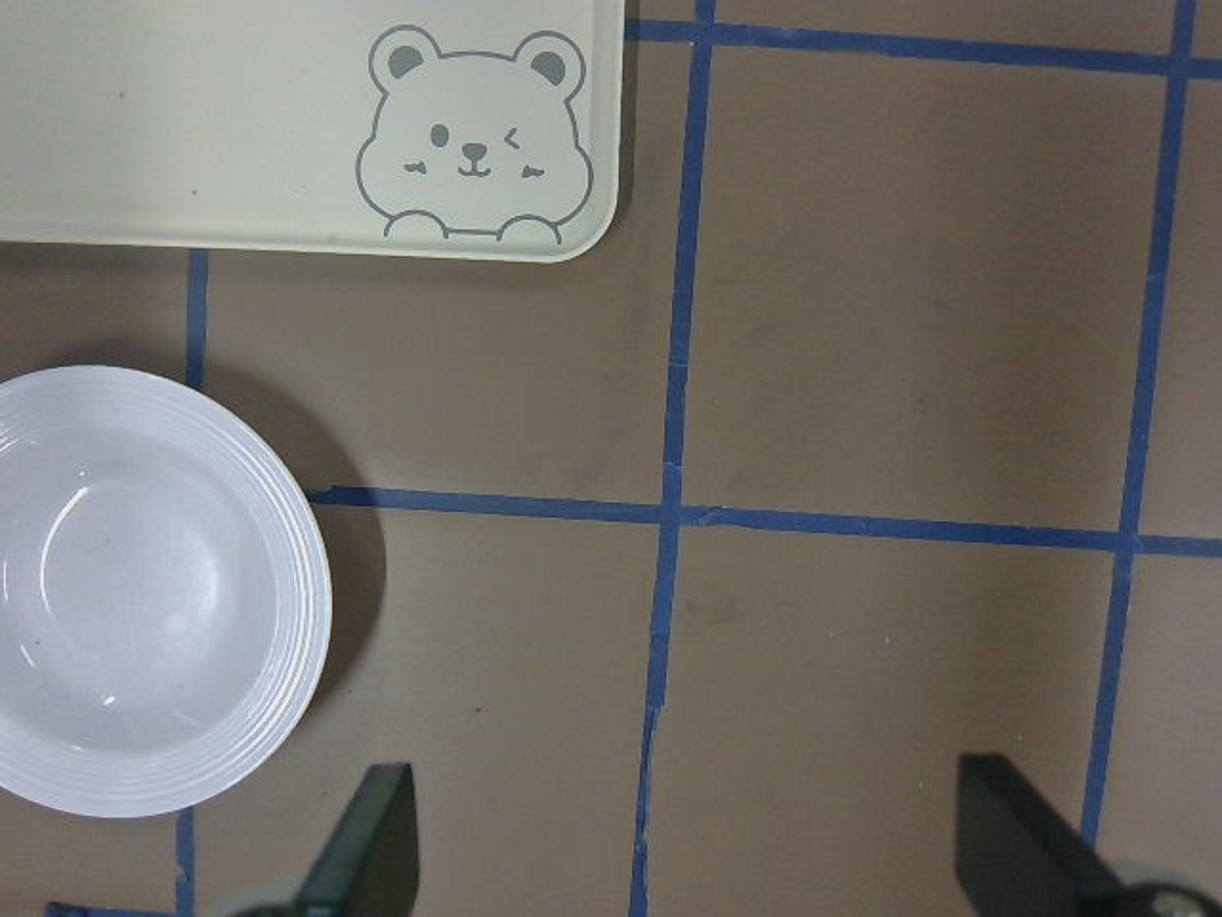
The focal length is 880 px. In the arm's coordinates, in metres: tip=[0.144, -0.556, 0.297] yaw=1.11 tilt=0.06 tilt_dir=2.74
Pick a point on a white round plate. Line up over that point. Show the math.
White round plate: pixel (167, 581)
Where the gripper would land: (643, 549)
Error right in the image ≈ -0.244 m
Error up in the image ≈ -0.013 m
Image right, in the arm's axes = (cos(yaw), sin(yaw)) = (cos(1.11), sin(1.11)) = (0.445, 0.896)
Image up, in the arm's axes = (-sin(yaw), cos(yaw)) = (-0.896, 0.445)
Move = error right × image right + error up × image up = -0.244 × (0.445, 0.896) + (-0.013) × (-0.896, 0.445) = (-0.097, -0.224) m
Target = tip + move = (0.144, -0.556) + (-0.097, -0.224) = (0.047, -0.780) m
Distance to move = √((-0.097)² + (-0.224)²) = 0.244 m
Already lined up (within 0.02 m)? 0.244 ≥ 0.02, so no
